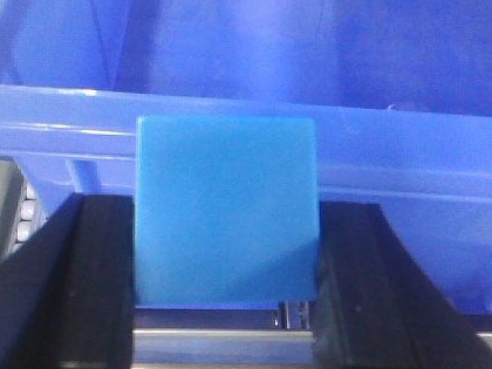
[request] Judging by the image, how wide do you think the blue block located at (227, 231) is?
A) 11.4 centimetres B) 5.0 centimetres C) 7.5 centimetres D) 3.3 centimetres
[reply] D
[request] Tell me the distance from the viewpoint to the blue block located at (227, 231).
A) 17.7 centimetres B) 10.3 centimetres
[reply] B
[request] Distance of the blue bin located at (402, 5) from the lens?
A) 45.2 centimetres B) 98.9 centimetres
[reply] A
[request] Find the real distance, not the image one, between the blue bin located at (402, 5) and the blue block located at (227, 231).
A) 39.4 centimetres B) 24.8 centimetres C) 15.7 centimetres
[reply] A
